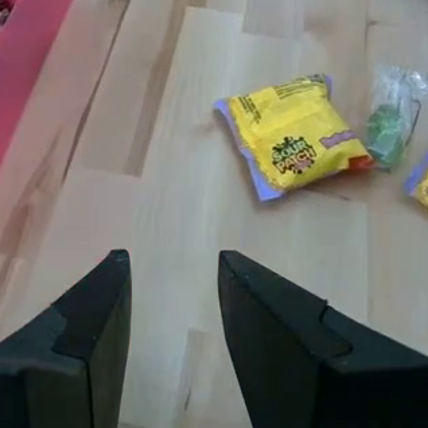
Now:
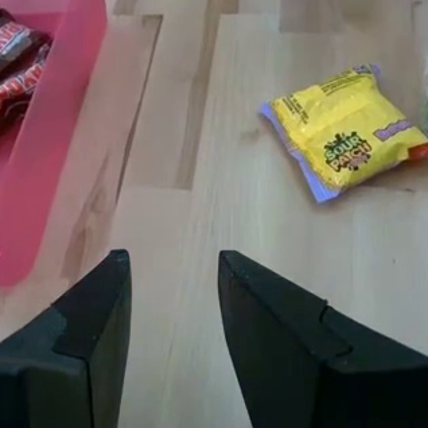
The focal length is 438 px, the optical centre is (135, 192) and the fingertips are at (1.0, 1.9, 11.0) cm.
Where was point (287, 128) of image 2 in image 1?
[239, 126]
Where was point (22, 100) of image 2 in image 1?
out of view
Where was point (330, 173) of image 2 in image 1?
[275, 174]
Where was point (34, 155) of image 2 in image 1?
out of view
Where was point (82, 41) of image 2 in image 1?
[45, 12]
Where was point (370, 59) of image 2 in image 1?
[324, 70]
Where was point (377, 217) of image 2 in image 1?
[313, 221]
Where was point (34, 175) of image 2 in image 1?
out of view
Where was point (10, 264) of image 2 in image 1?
out of view
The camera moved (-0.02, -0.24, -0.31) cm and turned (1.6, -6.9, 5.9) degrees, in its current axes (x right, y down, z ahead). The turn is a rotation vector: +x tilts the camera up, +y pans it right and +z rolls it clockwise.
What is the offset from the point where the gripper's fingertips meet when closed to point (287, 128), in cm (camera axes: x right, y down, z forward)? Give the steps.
Same point in image 1: (239, 126)
Lens distortion: small
Without the rotation = (239, 126) rotated by (-1.6, 6.9, -5.9) degrees = (289, 123)
Parallax in y = 123 - 128 = -5 px, too small to triangulate
Depth by eye ~ 26.4 cm
Right of the camera = (x - centre x) * depth / focal length = (287 - 135) * 26.4 / 438 = 9.2 cm
Down from the camera = (y - centre y) * depth / focal length = (128 - 192) * 26.4 / 438 = -3.9 cm
Offset = (right, down, depth) - fingertips = (9.2, -3.9, 26.4) - (1.0, 1.9, 11.0) = (8.2, -5.8, 15.4) cm
Between the fingers? no
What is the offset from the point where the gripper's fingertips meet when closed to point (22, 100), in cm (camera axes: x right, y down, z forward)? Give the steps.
Same point in image 1: out of view, so can't triangulate
Depth by eye ~ 29.6 cm
Right of the camera = (x - centre x) * depth / focal length = (22 - 135) * 29.6 / 438 = -7.6 cm
Down from the camera = (y - centre y) * depth / focal length = (100 - 192) * 29.6 / 438 = -6.2 cm
Offset = (right, down, depth) - fingertips = (-7.6, -6.2, 29.6) - (1.0, 1.9, 11.0) = (-8.6, -8.1, 18.6) cm
Between the fingers? no
